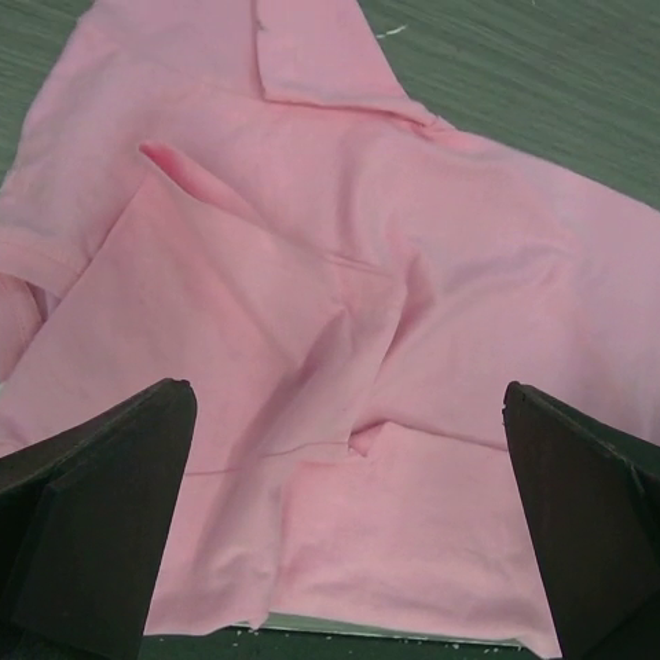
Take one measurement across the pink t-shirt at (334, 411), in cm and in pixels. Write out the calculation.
Real size ~ 35.0 cm
Edge pixels: (198, 633), (500, 144)
Apparent size = sqrt((500 - 198)**2 + (633 - 144)**2) = 575 px
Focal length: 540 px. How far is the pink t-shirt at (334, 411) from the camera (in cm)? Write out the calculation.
Depth = focal length * real size / apparent size = 540 * 35.0 / 575 = 32.9 cm
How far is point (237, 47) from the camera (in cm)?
30.6
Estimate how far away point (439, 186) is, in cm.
34.5
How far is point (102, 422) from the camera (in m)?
0.11
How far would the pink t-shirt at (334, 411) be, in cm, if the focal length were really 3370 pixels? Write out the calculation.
Depth = focal length * real size / apparent size = 3370 * 35.0 / 575 = 205.1 cm
